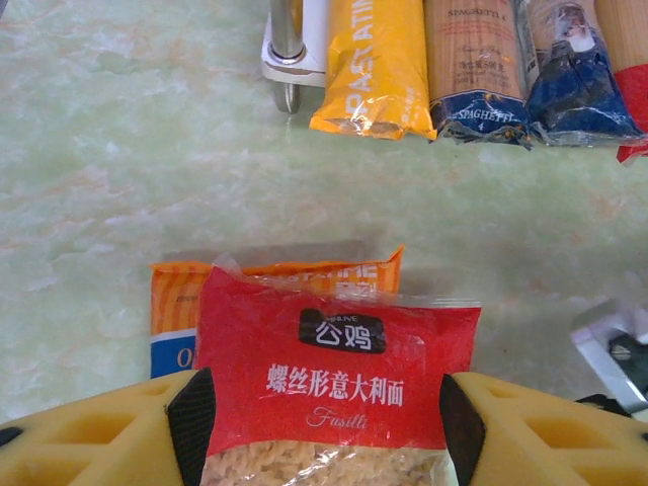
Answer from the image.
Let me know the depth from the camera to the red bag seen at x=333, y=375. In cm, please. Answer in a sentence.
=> The range from the camera to the red bag seen at x=333, y=375 is 20.9 cm.
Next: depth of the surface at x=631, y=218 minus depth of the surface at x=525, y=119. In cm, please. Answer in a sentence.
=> Seen from the camera, the surface at x=631, y=218 lies further off than the surface at x=525, y=119 by about 8.9 cm.
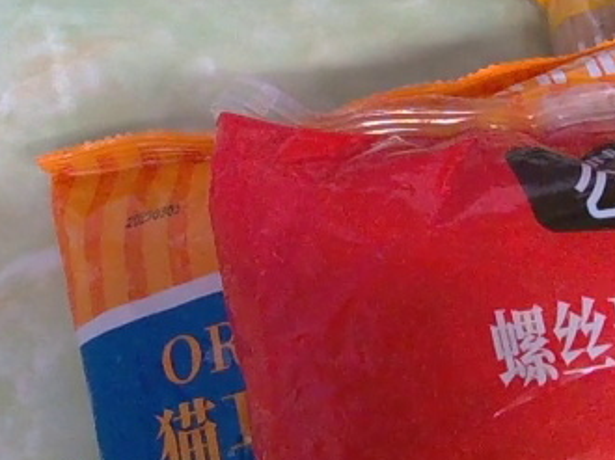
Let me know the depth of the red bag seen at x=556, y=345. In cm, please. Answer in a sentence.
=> The range from the camera to the red bag seen at x=556, y=345 is 12.4 cm.
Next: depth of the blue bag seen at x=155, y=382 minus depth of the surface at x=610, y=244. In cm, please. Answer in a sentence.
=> Seen from the camera, the blue bag seen at x=155, y=382 lies further off than the surface at x=610, y=244 by about 3.5 cm.
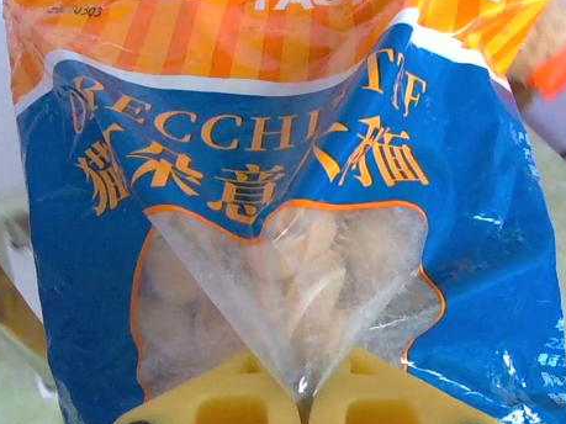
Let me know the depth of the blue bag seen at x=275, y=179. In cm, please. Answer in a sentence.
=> The range from the camera to the blue bag seen at x=275, y=179 is 10.5 cm.
